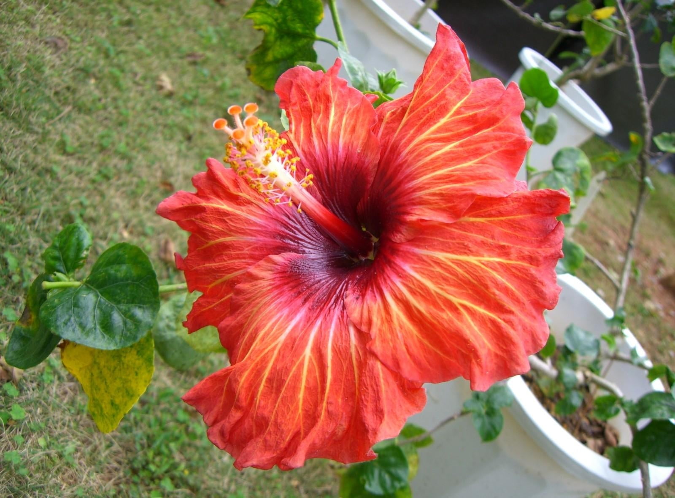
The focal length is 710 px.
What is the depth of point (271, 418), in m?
0.224
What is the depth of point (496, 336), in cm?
21.7
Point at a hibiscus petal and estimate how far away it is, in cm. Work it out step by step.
Pixel: (298, 373)
Edges: (252, 270), (339, 460)
Span in pixels = √((339 − 252)² + (460 − 270)²) = 209 px
True span ≈ 6.7 cm
Distance from the camera = focal length × true span / span in pixels = 710 × 6.7 / 209 = 22.8 cm
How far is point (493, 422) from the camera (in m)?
0.360
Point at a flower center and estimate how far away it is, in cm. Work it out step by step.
Pixel: (282, 176)
Edges: (219, 118), (371, 258)
Span in pixels = √((371 − 219)² + (258 − 118)²) = 207 px
True span ≈ 7.4 cm
Distance from the camera = focal length × true span / span in pixels = 710 × 7.4 / 207 = 25.4 cm
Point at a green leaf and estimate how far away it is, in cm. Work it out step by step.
Pixel: (107, 301)
Edges: (56, 333), (153, 272)
Span in pixels = √((153 − 56)² + (333 − 272)²) = 115 px
True span ≈ 4.4 cm
Distance from the camera = focal length × true span / span in pixels = 710 × 4.4 / 115 = 27.2 cm
